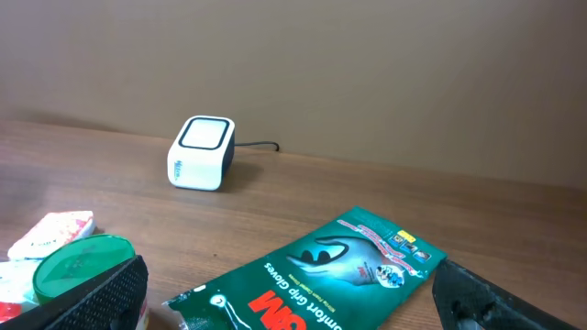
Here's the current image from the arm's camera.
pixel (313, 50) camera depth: 21.4 inches
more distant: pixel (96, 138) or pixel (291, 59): Pixel (96, 138)
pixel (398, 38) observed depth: 20.2 inches
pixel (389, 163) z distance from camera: 24.4 inches
